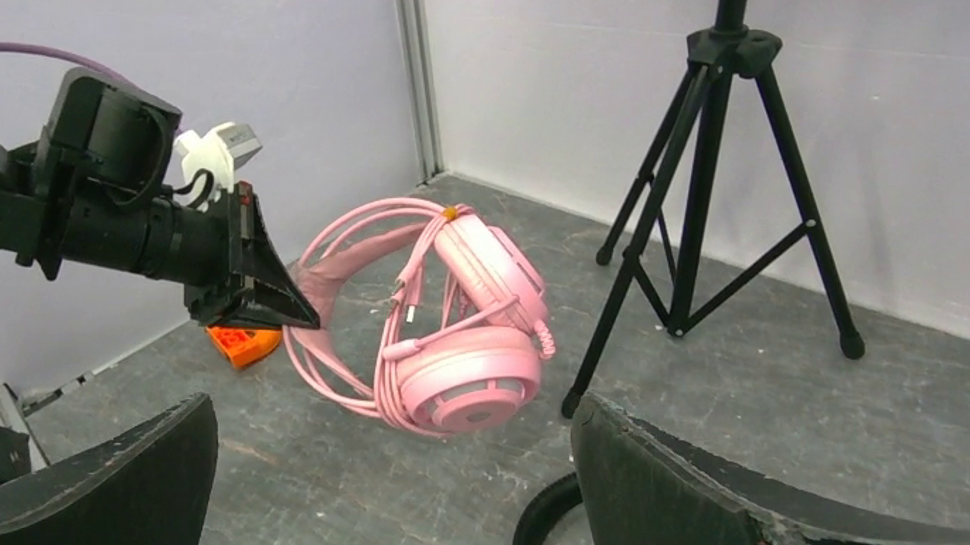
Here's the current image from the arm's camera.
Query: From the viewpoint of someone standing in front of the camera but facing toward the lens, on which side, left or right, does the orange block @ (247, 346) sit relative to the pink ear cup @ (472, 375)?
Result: Right
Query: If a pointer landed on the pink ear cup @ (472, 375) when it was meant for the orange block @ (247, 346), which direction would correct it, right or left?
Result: Left
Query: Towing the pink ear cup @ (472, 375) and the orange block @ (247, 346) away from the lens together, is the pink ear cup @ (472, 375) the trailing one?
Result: Yes
